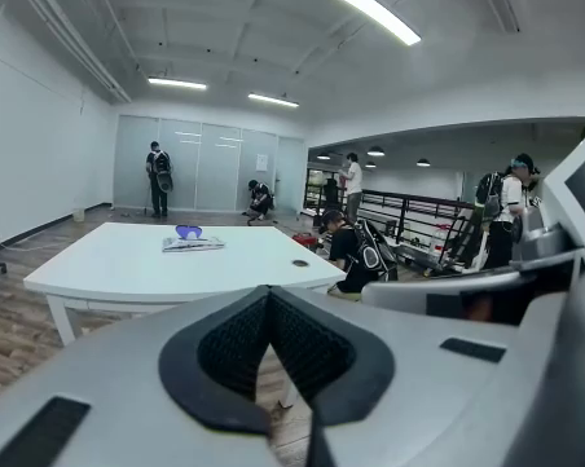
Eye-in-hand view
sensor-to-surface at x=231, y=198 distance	4.86 metres
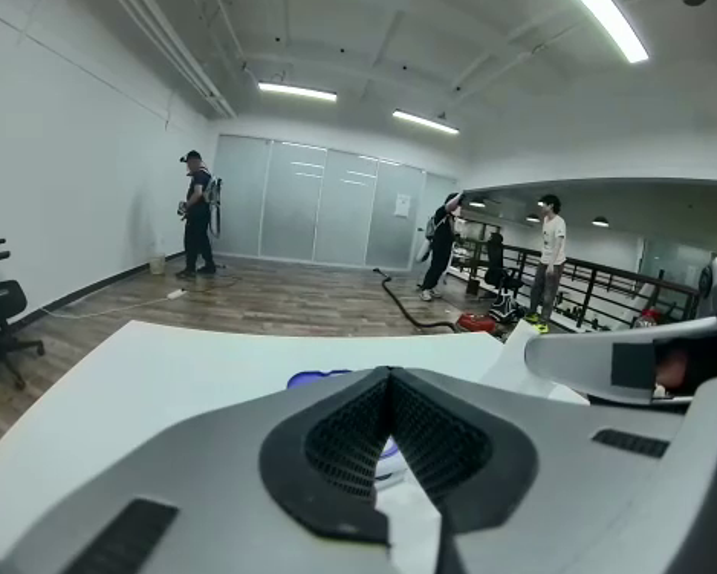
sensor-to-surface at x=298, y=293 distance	2.87 metres
